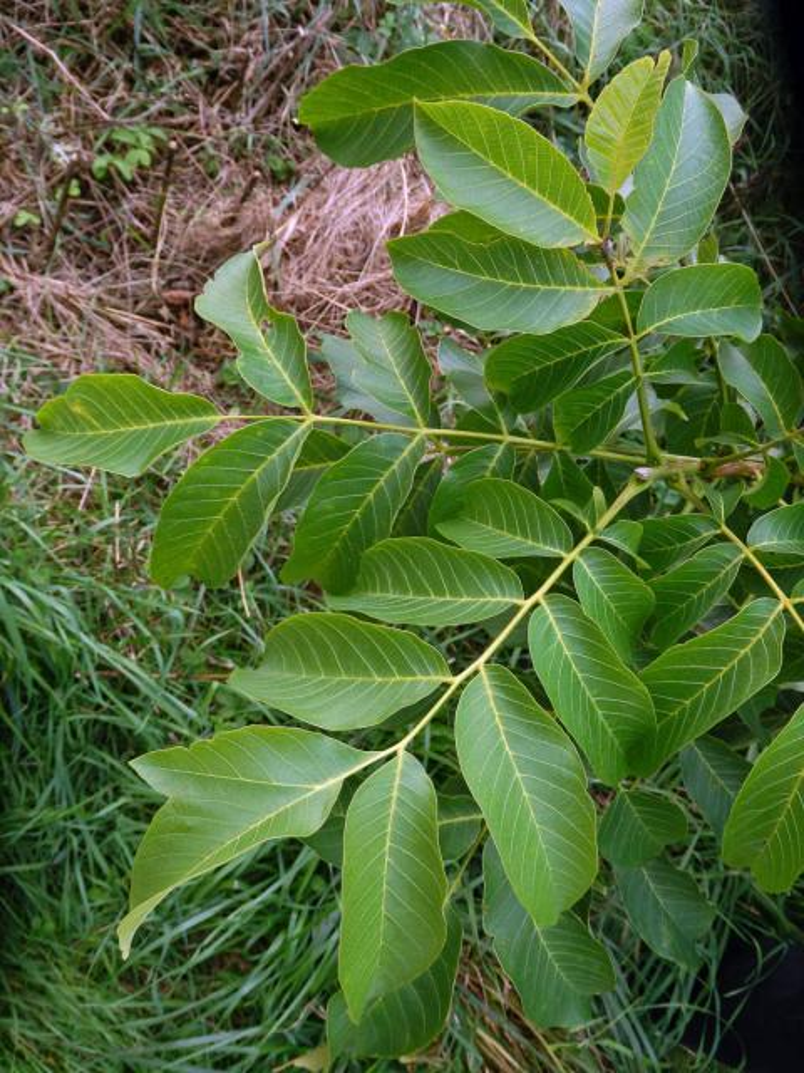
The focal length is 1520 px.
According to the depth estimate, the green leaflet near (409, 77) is 0.657 metres from the camera.
